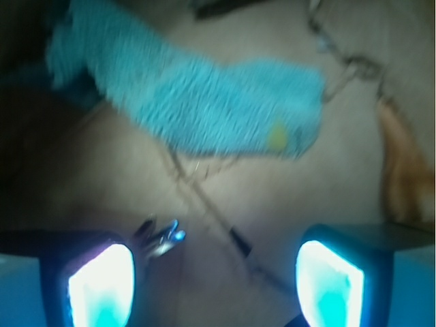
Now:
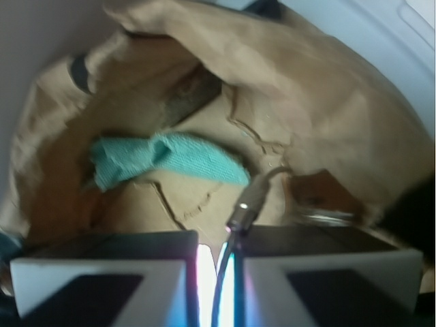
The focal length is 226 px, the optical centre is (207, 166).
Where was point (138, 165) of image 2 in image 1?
[114, 77]
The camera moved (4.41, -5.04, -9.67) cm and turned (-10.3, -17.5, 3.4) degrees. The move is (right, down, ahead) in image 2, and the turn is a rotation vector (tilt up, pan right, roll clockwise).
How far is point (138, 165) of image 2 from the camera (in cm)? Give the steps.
Same point in image 1: (114, 77)
Lens distortion: small
Corrected for the turn = (114, 77) rotated by (10.3, 17.5, -3.4) degrees = (177, 39)
Parallax in y = 39 − 165 = -126 px
Pixels from centre = 39 − 166 = -127 px
Depth = (focal length × move down − pixels from centre × move ahead) / parallax = (226 × (-5.04) − (-127) × (-9.67)) / (-126) = (-1139.04 − 1228.09) / (-126) = -2367.13 / (-126) = 18.8 cm
